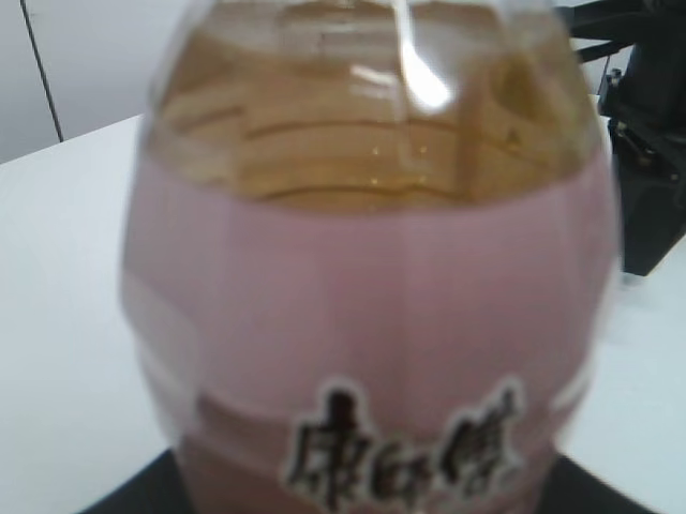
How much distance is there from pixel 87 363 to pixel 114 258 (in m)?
0.092

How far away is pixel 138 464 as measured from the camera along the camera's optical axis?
8.52 inches

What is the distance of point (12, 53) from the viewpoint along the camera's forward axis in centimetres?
48.4

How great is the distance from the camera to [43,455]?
0.720 feet

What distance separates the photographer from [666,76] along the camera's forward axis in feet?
0.856

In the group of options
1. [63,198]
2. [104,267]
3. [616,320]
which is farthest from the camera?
[63,198]

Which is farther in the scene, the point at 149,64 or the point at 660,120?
the point at 149,64

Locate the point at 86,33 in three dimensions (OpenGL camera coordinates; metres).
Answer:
(-0.256, 0.205, -0.530)

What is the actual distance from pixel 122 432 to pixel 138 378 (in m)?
0.030

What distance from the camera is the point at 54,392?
0.247 meters

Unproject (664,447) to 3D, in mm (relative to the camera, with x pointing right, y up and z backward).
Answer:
(137, -89, -227)

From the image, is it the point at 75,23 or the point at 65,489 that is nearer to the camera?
the point at 65,489

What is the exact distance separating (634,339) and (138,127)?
45.3 centimetres

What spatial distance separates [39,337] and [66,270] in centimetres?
6.0

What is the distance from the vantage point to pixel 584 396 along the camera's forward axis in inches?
9.90

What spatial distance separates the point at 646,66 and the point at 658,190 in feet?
0.206

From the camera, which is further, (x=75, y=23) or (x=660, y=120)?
(x=75, y=23)

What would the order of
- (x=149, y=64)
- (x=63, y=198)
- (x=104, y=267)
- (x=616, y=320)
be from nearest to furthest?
(x=616, y=320)
(x=104, y=267)
(x=63, y=198)
(x=149, y=64)

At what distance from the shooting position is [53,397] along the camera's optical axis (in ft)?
0.802

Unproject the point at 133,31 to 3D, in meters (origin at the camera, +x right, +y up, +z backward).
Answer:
(-0.224, 0.223, -0.569)

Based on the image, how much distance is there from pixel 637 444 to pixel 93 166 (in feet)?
1.407

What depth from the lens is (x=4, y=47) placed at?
47.8 centimetres

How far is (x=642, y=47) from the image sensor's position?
268mm
